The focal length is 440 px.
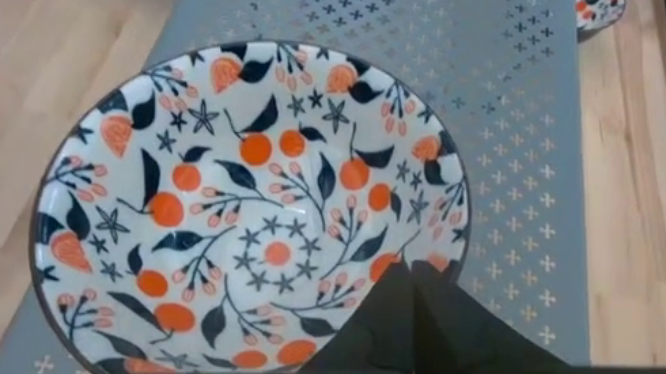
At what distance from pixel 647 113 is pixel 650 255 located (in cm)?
15.6

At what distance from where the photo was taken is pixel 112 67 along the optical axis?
432 mm

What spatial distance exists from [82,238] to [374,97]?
99 millimetres

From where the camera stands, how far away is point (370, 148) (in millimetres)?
161

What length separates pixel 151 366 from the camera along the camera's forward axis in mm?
117

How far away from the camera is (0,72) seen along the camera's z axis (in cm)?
42.6

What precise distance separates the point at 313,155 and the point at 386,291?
3.77 inches

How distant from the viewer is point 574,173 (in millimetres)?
212

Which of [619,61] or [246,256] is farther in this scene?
[619,61]

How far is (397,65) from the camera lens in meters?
0.243

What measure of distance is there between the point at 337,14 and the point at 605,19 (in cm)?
30.7

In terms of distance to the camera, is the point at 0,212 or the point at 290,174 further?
the point at 0,212

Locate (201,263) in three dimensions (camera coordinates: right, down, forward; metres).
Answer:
(-0.046, 0.027, 0.160)

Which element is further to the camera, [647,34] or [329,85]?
[647,34]

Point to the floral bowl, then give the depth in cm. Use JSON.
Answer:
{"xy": [249, 210], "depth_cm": 17.3}

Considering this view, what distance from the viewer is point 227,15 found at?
0.255m

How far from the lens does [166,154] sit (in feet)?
0.520

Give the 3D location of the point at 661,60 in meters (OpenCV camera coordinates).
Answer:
(0.357, -0.138, 0.454)
